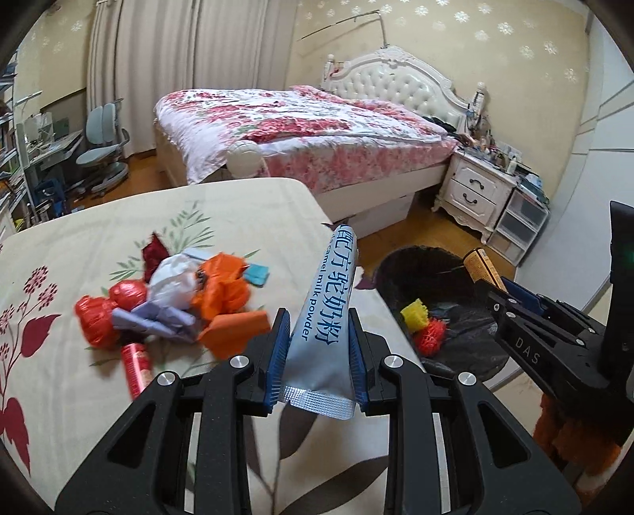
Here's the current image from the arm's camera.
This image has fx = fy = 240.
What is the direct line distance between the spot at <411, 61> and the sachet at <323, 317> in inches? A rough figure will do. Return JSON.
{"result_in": 101}
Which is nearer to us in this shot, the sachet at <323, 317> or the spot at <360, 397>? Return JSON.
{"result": "spot at <360, 397>"}
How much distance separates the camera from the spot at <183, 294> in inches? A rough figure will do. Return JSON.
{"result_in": 7}
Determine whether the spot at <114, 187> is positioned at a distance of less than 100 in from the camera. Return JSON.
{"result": true}
